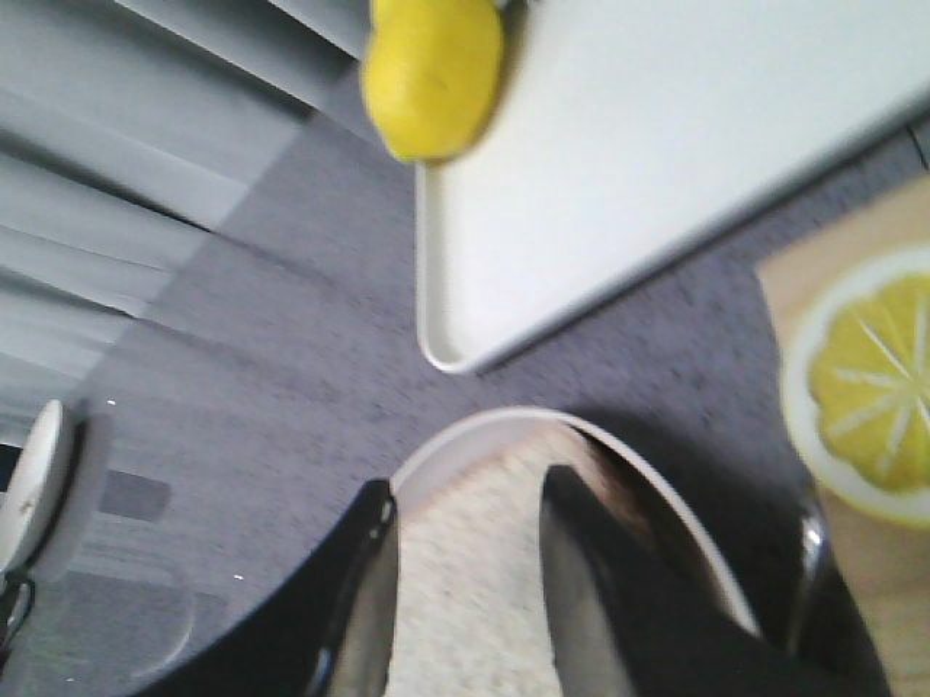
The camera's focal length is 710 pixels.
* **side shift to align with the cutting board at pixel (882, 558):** 3.4 inches to the right
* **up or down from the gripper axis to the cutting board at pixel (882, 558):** down
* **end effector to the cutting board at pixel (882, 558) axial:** 1.2 inches
